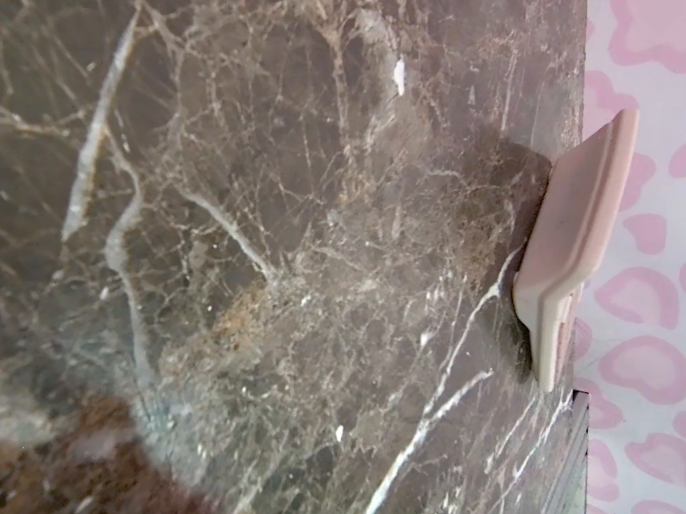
Okay, how far behind the surface at x=8, y=306 does the surface at x=464, y=129 sit? Tell me briefly.
0.161 m.
Of the surface at x=467, y=419 and the surface at x=65, y=428, which sits deeper in the scene? Answer in a sentence.
The surface at x=467, y=419 sits farther back.
What is the depth value of the surface at x=542, y=385? Tell me briefly.
Estimated at 0.363 m.
